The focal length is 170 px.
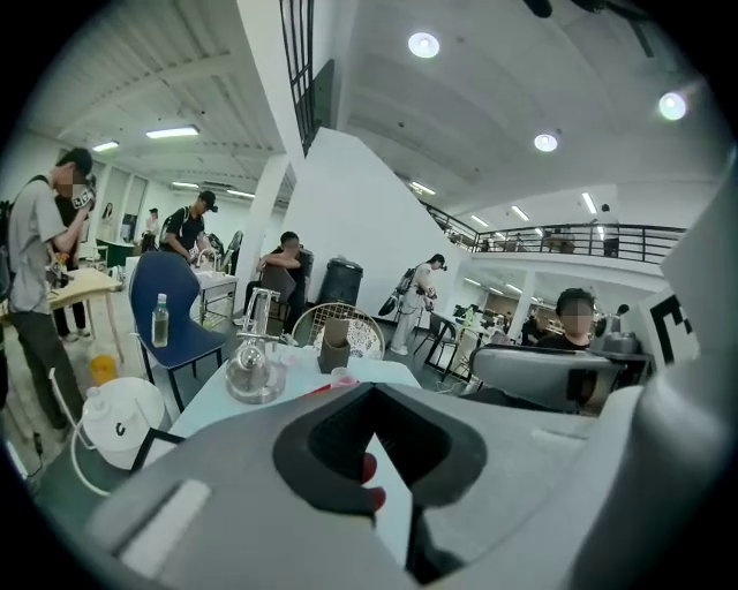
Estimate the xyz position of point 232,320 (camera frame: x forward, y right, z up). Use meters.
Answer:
(1.714, -1.616, -0.282)

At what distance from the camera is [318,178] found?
282.4 cm

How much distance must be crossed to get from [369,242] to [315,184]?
1504mm

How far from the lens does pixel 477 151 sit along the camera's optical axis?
3729 mm

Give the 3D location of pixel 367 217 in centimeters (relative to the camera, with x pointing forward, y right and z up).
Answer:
(314.8, -7.3, 152.0)

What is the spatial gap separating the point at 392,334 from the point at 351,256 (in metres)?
1.646

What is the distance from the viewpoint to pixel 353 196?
9.926ft

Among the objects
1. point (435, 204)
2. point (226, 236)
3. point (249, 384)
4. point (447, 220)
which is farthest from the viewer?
point (435, 204)

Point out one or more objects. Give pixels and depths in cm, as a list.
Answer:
- cup (343,377): 41.7 cm

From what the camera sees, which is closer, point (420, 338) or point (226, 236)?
point (420, 338)

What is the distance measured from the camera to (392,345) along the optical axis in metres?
2.471

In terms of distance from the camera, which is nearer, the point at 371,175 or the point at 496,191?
the point at 371,175

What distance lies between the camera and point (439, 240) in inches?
140.96

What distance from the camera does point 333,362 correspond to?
0.504m

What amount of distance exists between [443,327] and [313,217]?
2824mm

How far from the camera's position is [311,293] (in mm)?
3098

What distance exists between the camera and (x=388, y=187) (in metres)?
3.140

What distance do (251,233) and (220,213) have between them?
3.457 metres
